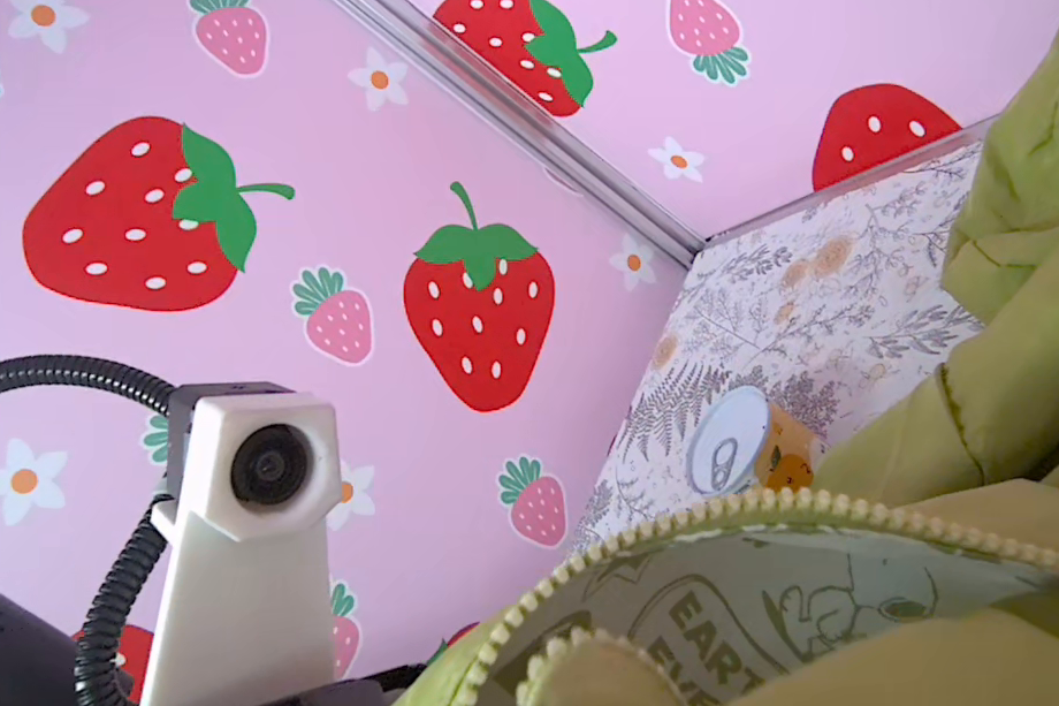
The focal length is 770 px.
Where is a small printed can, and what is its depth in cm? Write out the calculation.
Position in the image: (749, 445)
Edges: (687, 444), (812, 433)
Apparent span = √((812 - 687)² + (444 - 433)²) = 125 px
Real span ≈ 8.1 cm
Depth = focal length × real span / apparent span = 770 × 8.1 / 125 = 49.9 cm
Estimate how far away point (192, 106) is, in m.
0.732
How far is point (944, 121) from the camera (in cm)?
60.0
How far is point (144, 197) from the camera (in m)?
0.705
